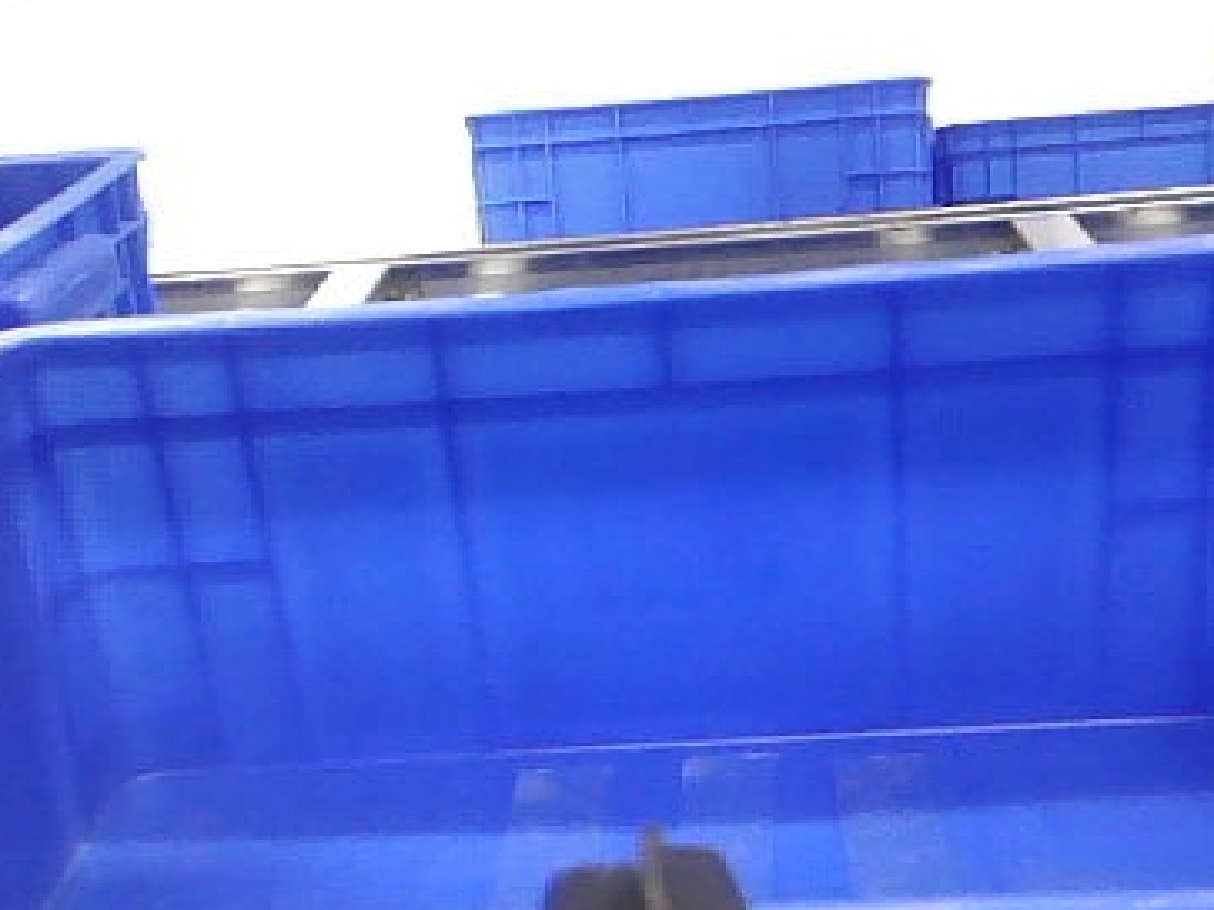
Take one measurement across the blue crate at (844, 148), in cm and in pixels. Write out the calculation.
Real size ≈ 42.5 cm
Edges: (477, 180), (930, 142)
Size in pixels = sqrt((930 - 477)^2 + (180 - 142)^2) = 455 px
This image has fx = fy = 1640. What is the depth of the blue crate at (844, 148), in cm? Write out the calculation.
Distance = focal length * real size / size in pixels = 1640 * 42.5 / 455 = 153.2 cm
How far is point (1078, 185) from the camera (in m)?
1.868
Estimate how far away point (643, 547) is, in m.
0.528
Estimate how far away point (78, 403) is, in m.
0.519
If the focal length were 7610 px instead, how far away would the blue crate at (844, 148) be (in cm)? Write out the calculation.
Distance = focal length * real size / size in pixels = 7610 * 42.5 / 455 = 710.8 cm
